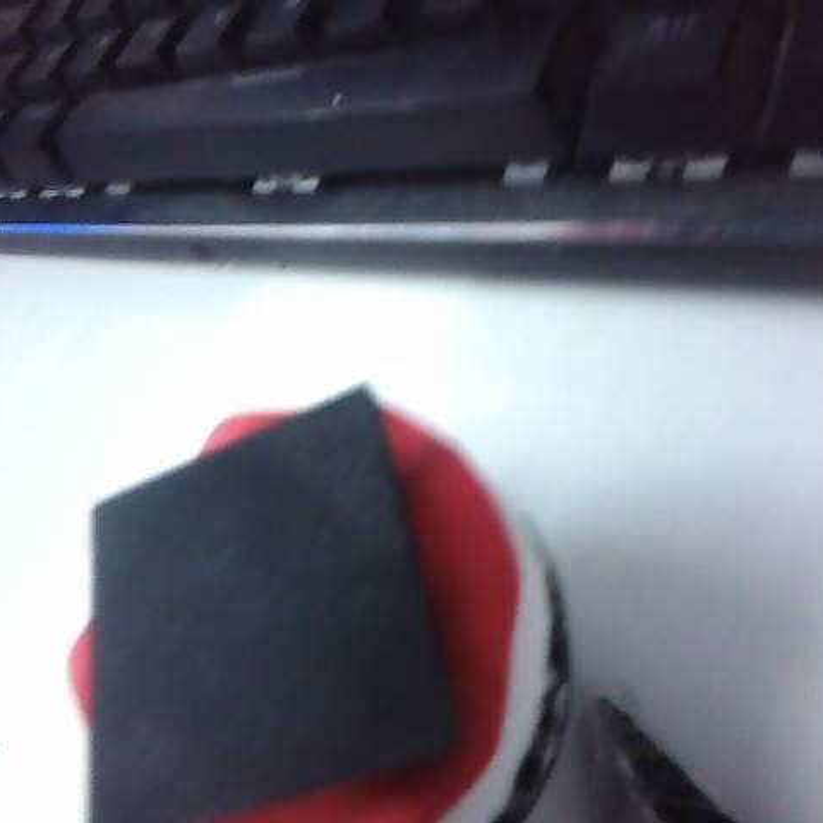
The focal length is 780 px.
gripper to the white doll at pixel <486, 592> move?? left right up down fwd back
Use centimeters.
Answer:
The move is 2.1 cm right, 2.9 cm up and 0.9 cm back.
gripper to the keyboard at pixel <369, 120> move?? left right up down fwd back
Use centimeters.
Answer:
The move is 0.9 cm right, 5.5 cm up and 7.2 cm forward.
